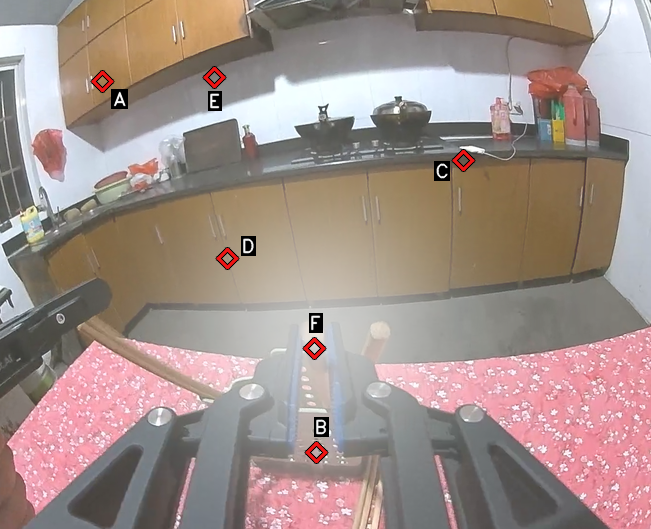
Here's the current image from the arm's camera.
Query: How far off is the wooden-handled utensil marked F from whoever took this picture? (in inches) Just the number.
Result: 4.1
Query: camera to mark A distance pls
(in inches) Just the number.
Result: 49.8
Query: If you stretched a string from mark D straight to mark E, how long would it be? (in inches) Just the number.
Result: 47.1
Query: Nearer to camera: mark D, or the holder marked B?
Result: holder marked B
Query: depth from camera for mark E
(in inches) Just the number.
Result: 61.7
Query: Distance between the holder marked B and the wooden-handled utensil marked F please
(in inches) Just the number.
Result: 8.0
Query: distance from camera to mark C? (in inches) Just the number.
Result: 44.7
